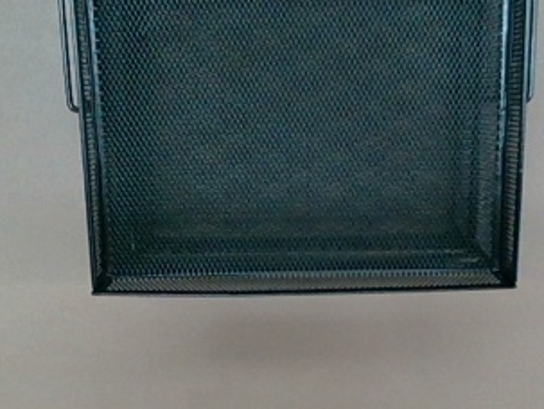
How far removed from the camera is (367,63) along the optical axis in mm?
527

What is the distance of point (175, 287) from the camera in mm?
403

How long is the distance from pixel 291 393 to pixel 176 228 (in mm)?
166

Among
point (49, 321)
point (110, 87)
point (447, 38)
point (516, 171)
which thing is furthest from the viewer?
point (49, 321)

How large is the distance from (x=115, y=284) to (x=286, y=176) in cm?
17.9

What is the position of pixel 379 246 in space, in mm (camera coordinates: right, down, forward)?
(86, 34, 549)

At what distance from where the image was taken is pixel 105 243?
41.9cm

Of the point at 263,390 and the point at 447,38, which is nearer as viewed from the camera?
the point at 447,38

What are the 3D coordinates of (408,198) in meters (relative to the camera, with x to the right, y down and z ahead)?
(0.107, -0.005, 0.543)

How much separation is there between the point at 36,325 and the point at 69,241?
76 millimetres

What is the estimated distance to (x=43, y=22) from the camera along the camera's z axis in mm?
531

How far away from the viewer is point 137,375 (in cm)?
57.2

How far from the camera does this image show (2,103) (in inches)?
21.30

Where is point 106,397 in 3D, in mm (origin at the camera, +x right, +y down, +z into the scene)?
(-137, 160, 575)

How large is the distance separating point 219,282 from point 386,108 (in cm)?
20.9

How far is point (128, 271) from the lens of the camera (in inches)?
16.85

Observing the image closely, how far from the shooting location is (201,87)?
53.3 centimetres

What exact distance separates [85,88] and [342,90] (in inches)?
8.06

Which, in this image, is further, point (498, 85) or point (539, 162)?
point (539, 162)

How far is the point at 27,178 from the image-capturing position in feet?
1.803

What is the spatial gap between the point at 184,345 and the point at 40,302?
12.1 cm

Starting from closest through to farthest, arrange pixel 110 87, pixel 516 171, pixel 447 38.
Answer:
pixel 516 171
pixel 110 87
pixel 447 38

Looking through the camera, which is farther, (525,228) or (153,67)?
(525,228)
